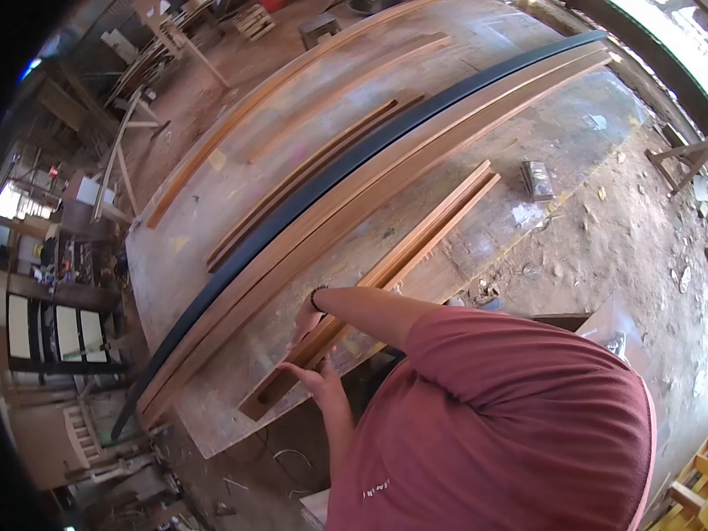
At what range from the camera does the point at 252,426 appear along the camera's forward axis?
735 mm

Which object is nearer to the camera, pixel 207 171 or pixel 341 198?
pixel 341 198

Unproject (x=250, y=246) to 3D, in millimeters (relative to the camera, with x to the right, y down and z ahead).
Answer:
(-318, -59, 794)

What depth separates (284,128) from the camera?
0.885 m

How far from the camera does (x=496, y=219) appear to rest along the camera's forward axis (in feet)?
2.080

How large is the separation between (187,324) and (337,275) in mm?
587

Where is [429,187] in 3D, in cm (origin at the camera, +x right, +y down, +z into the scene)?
(20.0, -21.4, 69.6)

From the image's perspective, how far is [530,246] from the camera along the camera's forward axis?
129.1 centimetres

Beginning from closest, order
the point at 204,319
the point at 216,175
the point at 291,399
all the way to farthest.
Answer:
the point at 291,399
the point at 204,319
the point at 216,175

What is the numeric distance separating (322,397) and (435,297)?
36.1 cm

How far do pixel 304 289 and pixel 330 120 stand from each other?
56.0 centimetres

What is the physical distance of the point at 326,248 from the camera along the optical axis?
0.741m

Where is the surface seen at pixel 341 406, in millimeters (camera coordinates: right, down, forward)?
(-33, 293, 513)

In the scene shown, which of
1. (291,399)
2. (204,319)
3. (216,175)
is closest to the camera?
(291,399)

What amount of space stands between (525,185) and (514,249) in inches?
32.77

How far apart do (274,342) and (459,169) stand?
72.6cm

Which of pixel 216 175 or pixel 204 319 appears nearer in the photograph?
pixel 204 319

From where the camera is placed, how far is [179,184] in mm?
976

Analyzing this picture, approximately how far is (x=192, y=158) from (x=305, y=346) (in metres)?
0.958

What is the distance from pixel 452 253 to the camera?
656mm

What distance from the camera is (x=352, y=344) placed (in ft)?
2.281

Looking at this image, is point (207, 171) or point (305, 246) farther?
point (207, 171)

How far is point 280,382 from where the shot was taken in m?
0.593
